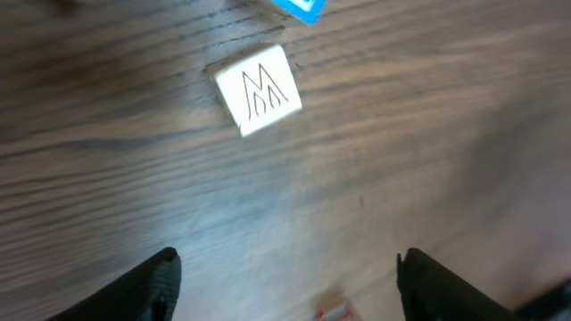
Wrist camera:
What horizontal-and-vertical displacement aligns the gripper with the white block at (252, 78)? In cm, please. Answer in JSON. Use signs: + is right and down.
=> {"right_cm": -1.4, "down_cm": -4.9}
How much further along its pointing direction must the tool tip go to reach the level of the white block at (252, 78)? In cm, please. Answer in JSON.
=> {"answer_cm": 5.6}
